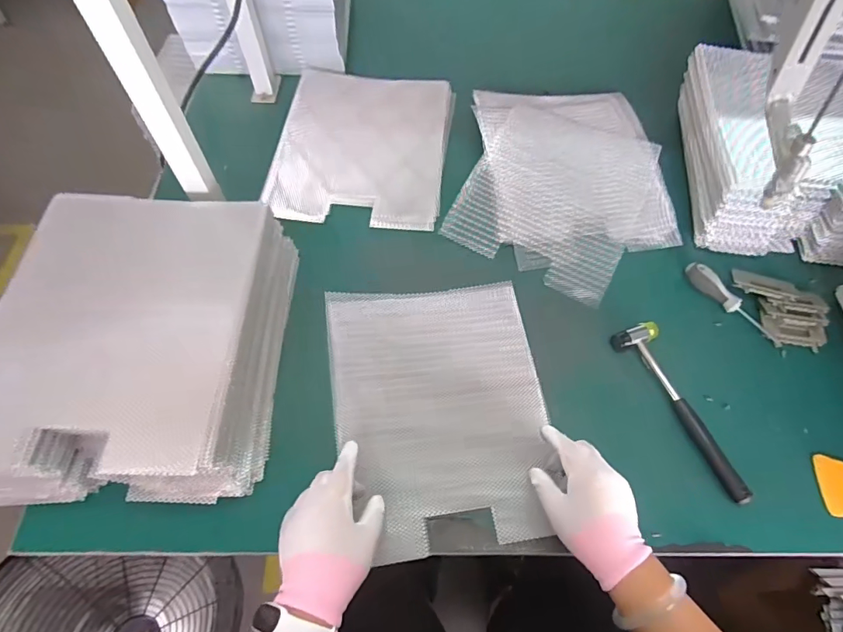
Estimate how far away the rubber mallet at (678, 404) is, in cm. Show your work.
Opposite edges: (621, 331), (752, 499)
Real size across the line of sight ~ 26.2 cm
Size in the image = sqrt((752 - 621)**2 + (499 - 331)**2) = 213 px
Focal length ~ 460 px
Distance from the camera = focal length * real size / size in the image = 460 * 26.2 / 213 = 56.6 cm
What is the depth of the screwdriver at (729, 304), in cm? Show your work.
Opposite edges: (691, 263), (766, 338)
Real size across the line of sight ~ 14.9 cm
Size in the image = sqrt((766 - 691)**2 + (338 - 263)**2) = 106 px
Distance from the camera = focal length * real size / size in the image = 460 * 14.9 / 106 = 64.7 cm
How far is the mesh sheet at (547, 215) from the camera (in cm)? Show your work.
Opposite edges: (484, 148), (679, 241)
Real size across the line of sight ~ 33.2 cm
Size in the image = sqrt((679 - 484)**2 + (241 - 148)**2) = 216 px
Distance from the camera = focal length * real size / size in the image = 460 * 33.2 / 216 = 70.7 cm
